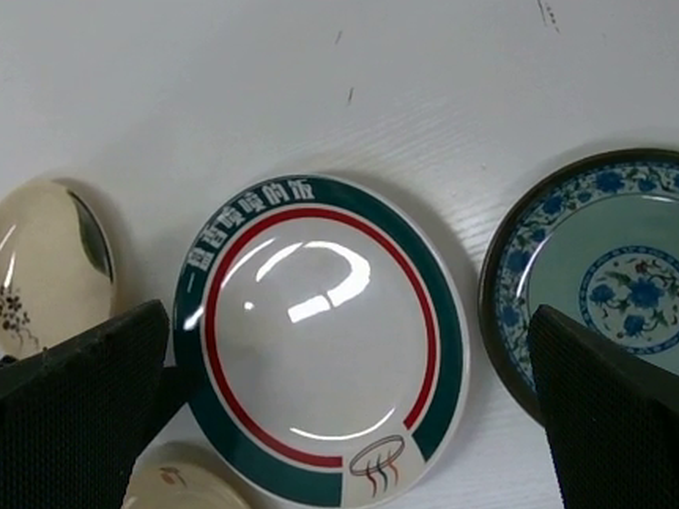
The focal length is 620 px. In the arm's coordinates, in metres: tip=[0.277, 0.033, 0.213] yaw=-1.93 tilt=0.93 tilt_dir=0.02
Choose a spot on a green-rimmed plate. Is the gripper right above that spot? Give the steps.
Green-rimmed plate: at (322, 342)
Going straight down, the gripper lands at: (523, 262)
Gap right in the picture: about -0.123 m
Gap up in the picture: about -0.054 m
Picture right, in the arm's axes = (cos(yaw), sin(yaw)) = (cos(-1.93), sin(-1.93)) = (-0.352, -0.936)
Picture up, in the arm's axes = (-sin(yaw), cos(yaw)) = (0.936, -0.352)
Move = gap right * picture right + gap up * picture up = -0.123 * (-0.352, -0.936) + (-0.054) * (0.936, -0.352) = (-0.007, 0.134) m
Goal = tip + move = (0.277, 0.033) + (-0.007, 0.134) = (0.270, 0.167) m
Length of the move = sqrt((-0.007)^2 + 0.134^2) = 0.134 m
Lined up (within 0.02 m)? 0.134 >= 0.02, so no
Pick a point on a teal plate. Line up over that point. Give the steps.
Teal plate: at (665, 252)
Going straight down, the gripper lands at: (523, 262)
Gap right in the picture: about 0.067 m
Gap up in the picture: about 0.006 m
Picture right, in the arm's axes = (cos(yaw), sin(yaw)) = (cos(-1.93), sin(-1.93)) = (-0.352, -0.936)
Picture up, in the arm's axes = (-sin(yaw), cos(yaw)) = (0.936, -0.352)
Move = gap right * picture right + gap up * picture up = 0.067 * (-0.352, -0.936) + 0.006 * (0.936, -0.352) = (-0.018, -0.065) m
Goal = tip + move = (0.277, 0.033) + (-0.018, -0.065) = (0.259, -0.032) m
Length of the move = sqrt((-0.018)^2 + (-0.065)^2) = 0.067 m
Lined up before moving (within 0.02 m)? 0.067 >= 0.02, so no
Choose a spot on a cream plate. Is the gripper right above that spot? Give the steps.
Cream plate: at (46, 273)
Going straight down, the gripper lands at: (523, 262)
Gap right in the picture: about -0.369 m
Gap up in the picture: about -0.021 m
Picture right, in the arm's axes = (cos(yaw), sin(yaw)) = (cos(-1.93), sin(-1.93)) = (-0.352, -0.936)
Picture up, in the arm's axes = (-sin(yaw), cos(yaw)) = (0.936, -0.352)
Move = gap right * picture right + gap up * picture up = -0.369 * (-0.352, -0.936) + (-0.021) * (0.936, -0.352) = (0.110, 0.353) m
Goal = tip + move = (0.277, 0.033) + (0.110, 0.353) = (0.387, 0.386) m
Length of the move = sqrt(0.110^2 + 0.353^2) = 0.370 m
Lined up (within 0.02 m)? 0.370 >= 0.02, so no
